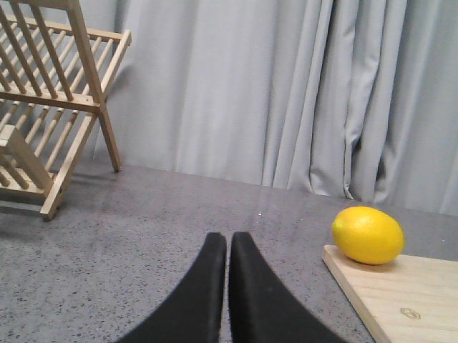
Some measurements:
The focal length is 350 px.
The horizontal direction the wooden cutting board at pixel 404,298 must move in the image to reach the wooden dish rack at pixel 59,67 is left.
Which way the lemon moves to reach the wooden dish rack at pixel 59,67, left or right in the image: left.
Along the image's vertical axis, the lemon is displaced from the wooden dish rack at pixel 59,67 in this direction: down.
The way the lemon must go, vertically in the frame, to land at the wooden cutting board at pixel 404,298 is down.
